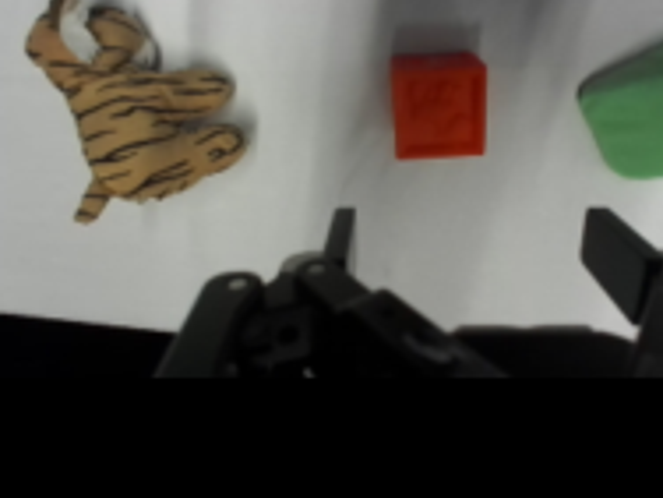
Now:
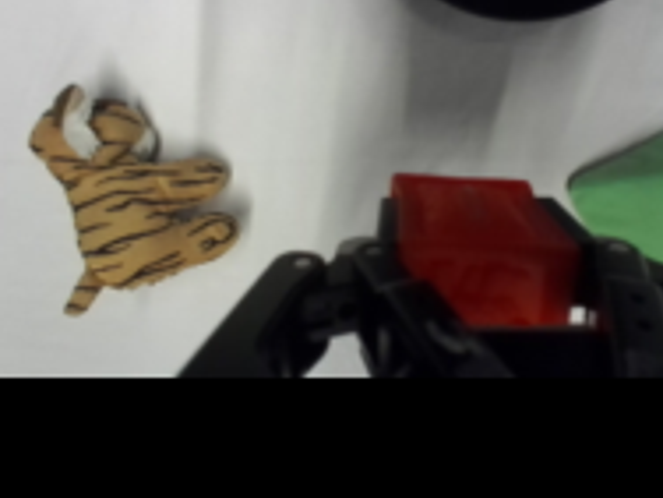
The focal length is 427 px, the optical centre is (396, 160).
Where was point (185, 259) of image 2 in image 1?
[194, 168]
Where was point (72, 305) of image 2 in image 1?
[82, 212]
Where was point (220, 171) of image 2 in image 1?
[224, 82]
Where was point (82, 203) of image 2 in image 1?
[85, 110]
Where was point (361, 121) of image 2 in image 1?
[367, 29]
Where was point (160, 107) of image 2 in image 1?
[158, 17]
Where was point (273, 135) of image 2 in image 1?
[277, 46]
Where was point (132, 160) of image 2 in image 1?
[133, 69]
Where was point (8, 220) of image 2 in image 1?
[10, 141]
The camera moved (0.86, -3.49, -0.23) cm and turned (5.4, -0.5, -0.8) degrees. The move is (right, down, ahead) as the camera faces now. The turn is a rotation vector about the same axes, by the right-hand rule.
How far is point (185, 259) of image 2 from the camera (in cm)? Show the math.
In image 1: (194, 168)
Lens distortion: small
With the camera's turn undone = (194, 168) rotated by (-5.4, 0.5, 0.8) degrees = (197, 206)
Shift in y = 206 - 259 = -53 px
Pixels from centre = 206 - 160 = 46 px
Depth = (focal length * move down - pixels from centre * move ahead) / shift = (427 * (-3.49) - 46 * (-0.23)) / (-53) = (-1490.23 - (-10.58)) / (-53) = -1479.65 / (-53) = 27.9 cm
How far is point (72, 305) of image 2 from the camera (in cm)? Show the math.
In image 1: (82, 212)
Lens distortion: small
With the camera's turn undone = (82, 212) rotated by (-5.4, 0.5, 0.8) degrees = (82, 249)
Shift in y = 249 - 305 = -56 px
Pixels from centre = 249 - 160 = 89 px
Depth = (focal length * move down - pixels from centre * move ahead) / shift = (427 * (-3.49) - 89 * (-0.23)) / (-56) = (-1490.23 - (-20.47)) / (-56) = -1469.76 / (-56) = 26.2 cm
